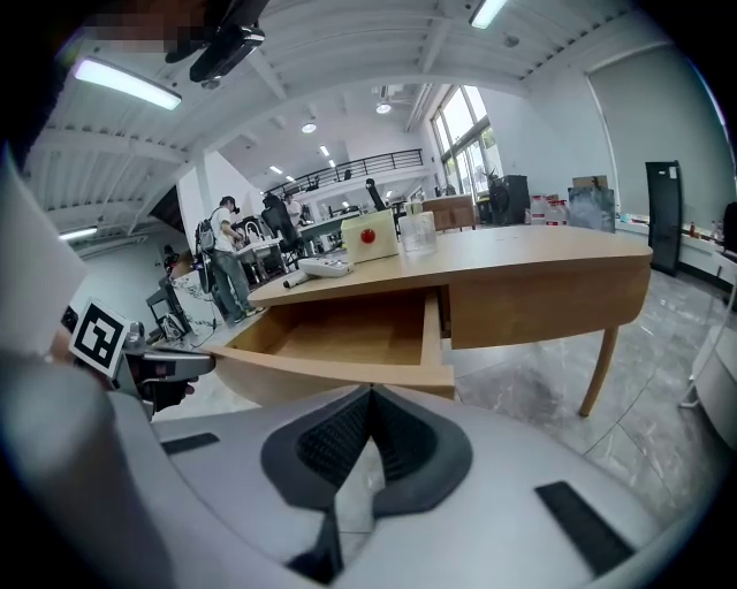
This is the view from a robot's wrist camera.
- What distance is the spot at pixel column 393, row 287 from the camera at? No need to be exact.
- 21 cm
- What distance is the spot at pixel column 375, row 270 from the camera at? No need to be exact.
- 27 cm
- What distance is the spot at pixel column 374, row 330 from the camera at? No need to be exact.
- 30 cm
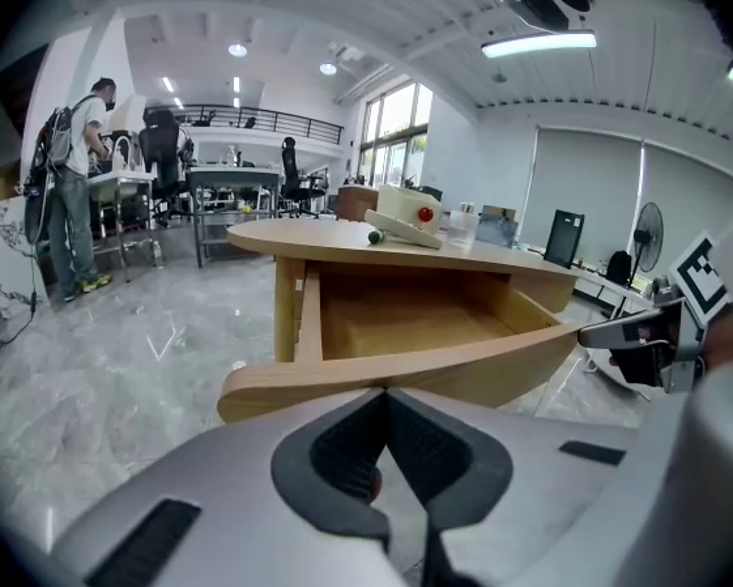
- What distance is the spot at pixel column 514, row 283 from the camera at? No need to be exact.
- 33 cm
- What distance is the spot at pixel column 474, row 140 from the camera at? No need to be exact.
- 287 cm
- What distance is the spot at pixel column 365, row 344 from the camera at? No need to be exact.
- 24 cm
